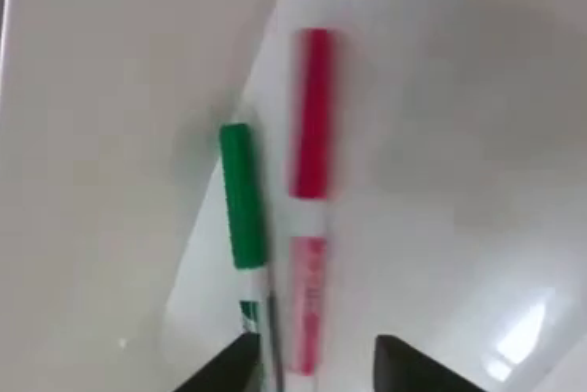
Hey, is the hand aimed at the red marker @ (310, 186) to within about 1 centimetre? True or false? Answer: false
Hey, is the hand aimed at the green marker @ (246, 218) to within about 1 centimetre? True or false? Answer: false
How far to go forward till I'm level with the green marker @ (246, 218)? Use cm. Round it. Spell it out. Answer: seven centimetres
How far does the hand need to go straight ahead to be even with the red marker @ (310, 186)? Use cm. Round it. Spell it out. Answer: six centimetres
